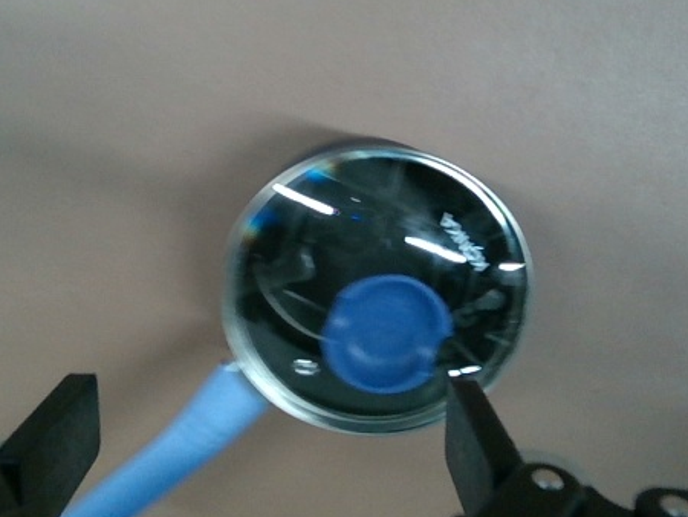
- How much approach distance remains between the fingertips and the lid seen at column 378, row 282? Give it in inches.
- 4.8 inches
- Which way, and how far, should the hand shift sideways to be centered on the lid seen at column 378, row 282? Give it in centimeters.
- right: 4.3 centimeters
